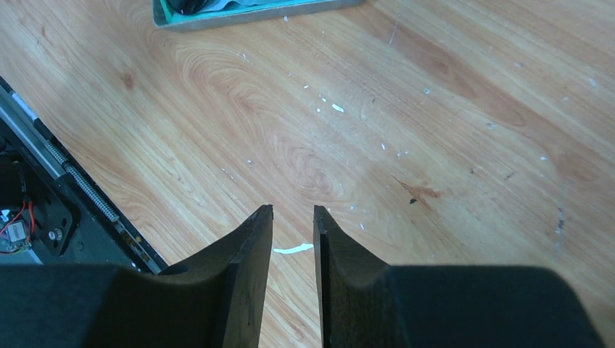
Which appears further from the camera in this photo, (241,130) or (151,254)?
(151,254)

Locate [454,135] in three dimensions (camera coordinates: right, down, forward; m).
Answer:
(0.085, -0.021, 0.176)

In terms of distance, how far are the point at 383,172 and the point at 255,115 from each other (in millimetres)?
100

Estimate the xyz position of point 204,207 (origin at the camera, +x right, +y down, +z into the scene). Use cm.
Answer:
(-8.3, 3.0, 26.1)

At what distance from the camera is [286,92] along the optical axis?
215 mm

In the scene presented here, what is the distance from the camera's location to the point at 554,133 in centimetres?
15.7

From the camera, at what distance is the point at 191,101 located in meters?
0.251

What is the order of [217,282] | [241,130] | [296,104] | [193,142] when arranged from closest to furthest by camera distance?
1. [217,282]
2. [296,104]
3. [241,130]
4. [193,142]

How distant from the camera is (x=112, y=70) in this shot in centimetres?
28.3

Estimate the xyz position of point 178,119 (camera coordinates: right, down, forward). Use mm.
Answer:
(-105, -44, 259)

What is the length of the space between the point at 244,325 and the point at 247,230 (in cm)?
3.2

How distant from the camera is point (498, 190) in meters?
0.171

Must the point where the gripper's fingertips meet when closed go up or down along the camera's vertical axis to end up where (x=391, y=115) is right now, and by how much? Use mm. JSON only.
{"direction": "up", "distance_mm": 54}

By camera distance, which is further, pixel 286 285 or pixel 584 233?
pixel 286 285

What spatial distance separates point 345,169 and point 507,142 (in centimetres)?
9.2

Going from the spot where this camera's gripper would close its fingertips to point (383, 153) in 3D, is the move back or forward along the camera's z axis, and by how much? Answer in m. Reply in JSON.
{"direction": "forward", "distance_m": 0.045}

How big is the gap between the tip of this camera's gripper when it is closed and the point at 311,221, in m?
0.075

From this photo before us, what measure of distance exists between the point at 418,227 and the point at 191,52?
21.1 cm

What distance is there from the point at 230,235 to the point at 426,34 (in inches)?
6.05

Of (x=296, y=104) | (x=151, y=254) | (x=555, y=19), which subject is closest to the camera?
(x=555, y=19)

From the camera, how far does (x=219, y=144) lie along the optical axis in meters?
0.245

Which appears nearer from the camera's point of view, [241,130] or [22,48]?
[241,130]

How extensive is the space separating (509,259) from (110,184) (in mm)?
338

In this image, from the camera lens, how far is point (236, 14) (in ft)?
0.713

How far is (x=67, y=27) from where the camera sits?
0.985 feet

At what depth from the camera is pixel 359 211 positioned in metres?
0.206

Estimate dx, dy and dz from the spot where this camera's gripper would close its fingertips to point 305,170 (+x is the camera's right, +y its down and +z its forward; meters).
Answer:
(0.007, -0.021, 0.069)
